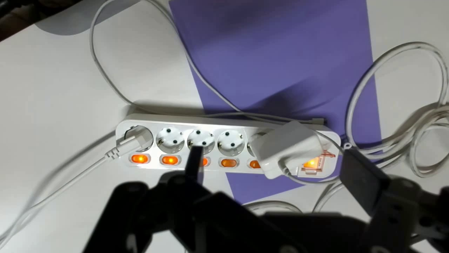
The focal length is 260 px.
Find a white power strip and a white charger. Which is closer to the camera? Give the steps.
White power strip: at (181, 132), depth ≈ 35.3 cm
White charger: at (289, 146), depth ≈ 29.1 cm
Depths: 29.1 < 35.3
Closer to the camera: white charger
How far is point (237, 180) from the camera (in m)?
0.425
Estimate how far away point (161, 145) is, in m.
0.370
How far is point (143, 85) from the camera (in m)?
0.368
